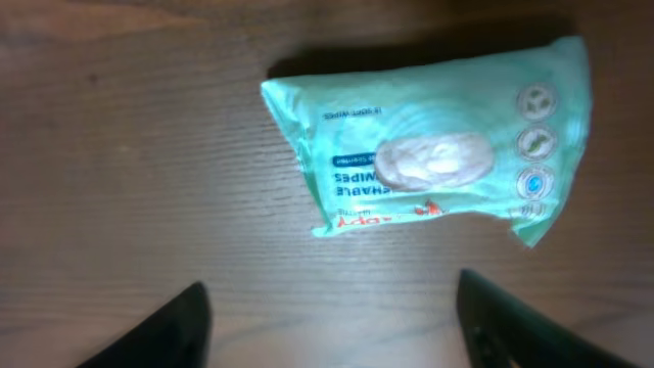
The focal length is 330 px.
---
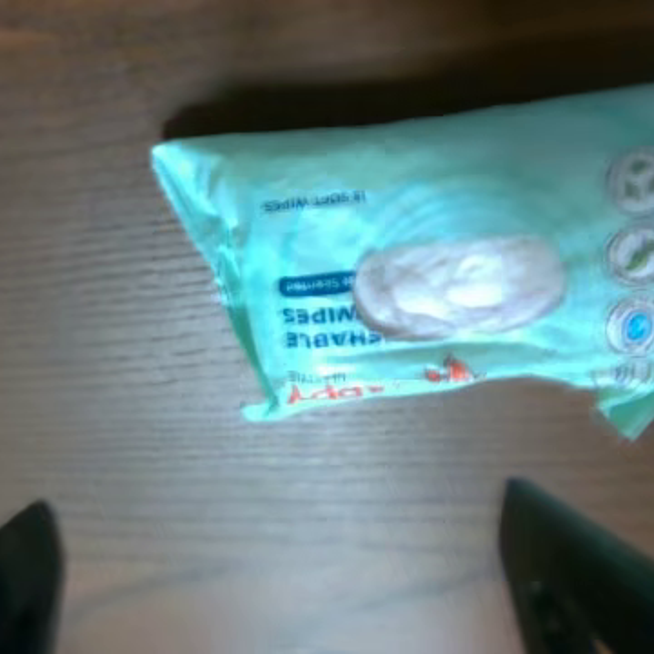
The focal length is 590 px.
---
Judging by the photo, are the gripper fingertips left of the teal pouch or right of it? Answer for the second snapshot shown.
left

